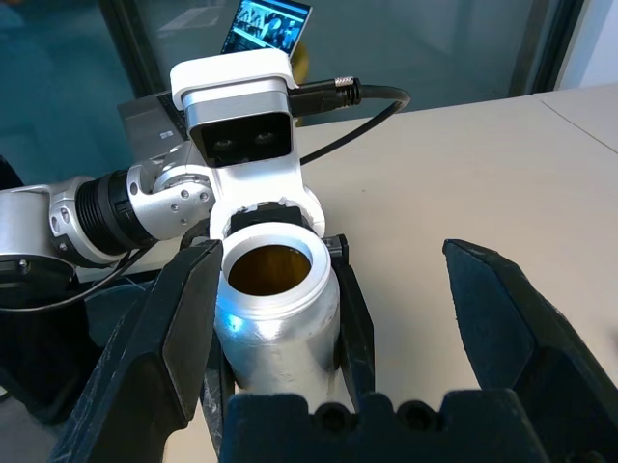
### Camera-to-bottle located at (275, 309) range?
0.134 m

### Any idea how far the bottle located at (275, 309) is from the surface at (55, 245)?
0.203 m

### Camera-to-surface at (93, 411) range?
0.065 m

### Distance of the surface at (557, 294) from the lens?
0.352 m

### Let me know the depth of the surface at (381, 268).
0.398 m

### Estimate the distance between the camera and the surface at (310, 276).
0.143 m

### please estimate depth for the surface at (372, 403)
0.062 m

